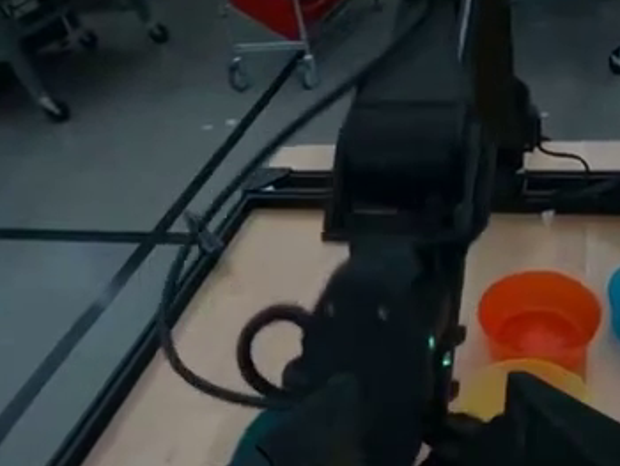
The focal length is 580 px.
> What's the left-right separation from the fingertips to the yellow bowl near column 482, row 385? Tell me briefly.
For the yellow bowl near column 482, row 385: 3.0 inches to the right.
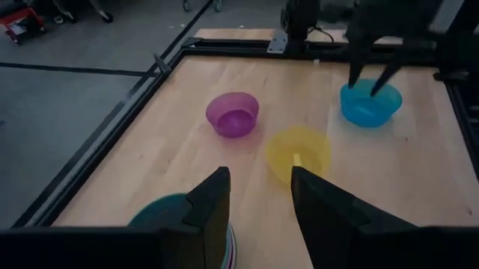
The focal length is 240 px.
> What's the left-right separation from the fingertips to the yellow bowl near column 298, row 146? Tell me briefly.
For the yellow bowl near column 298, row 146: 4.1 inches to the right.
